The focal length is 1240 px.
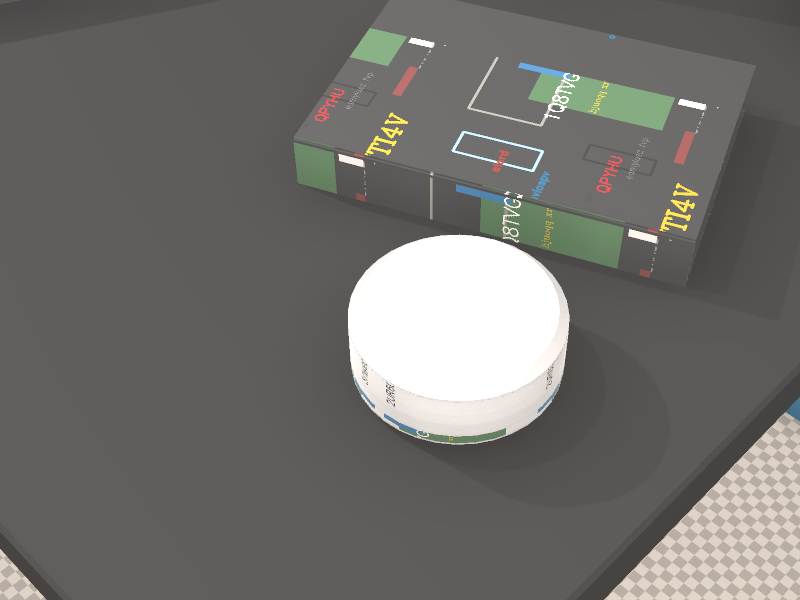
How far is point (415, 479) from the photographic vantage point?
1.522 feet

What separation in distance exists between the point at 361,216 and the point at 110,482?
0.551 ft

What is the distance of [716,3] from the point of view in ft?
2.176

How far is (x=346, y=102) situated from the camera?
0.569 metres

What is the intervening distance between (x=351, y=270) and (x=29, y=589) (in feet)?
2.954

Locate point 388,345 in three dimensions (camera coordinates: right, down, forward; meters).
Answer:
(-0.004, 0.017, 0.462)

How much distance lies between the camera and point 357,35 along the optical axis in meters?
0.650

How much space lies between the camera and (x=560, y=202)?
0.523m

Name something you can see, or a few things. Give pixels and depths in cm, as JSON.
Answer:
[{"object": "can", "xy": [458, 338], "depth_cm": 46.4}]

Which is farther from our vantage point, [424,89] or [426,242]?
[424,89]

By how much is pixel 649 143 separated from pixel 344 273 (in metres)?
0.146

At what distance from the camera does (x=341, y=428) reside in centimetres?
48.0

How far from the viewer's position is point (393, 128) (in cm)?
55.7

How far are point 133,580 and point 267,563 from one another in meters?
0.047

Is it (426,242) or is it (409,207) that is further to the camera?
(409,207)

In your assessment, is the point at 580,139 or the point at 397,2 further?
the point at 397,2

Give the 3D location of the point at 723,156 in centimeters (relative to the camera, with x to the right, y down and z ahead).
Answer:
(14.1, -6.2, 54.0)

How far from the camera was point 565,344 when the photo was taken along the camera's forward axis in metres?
0.470
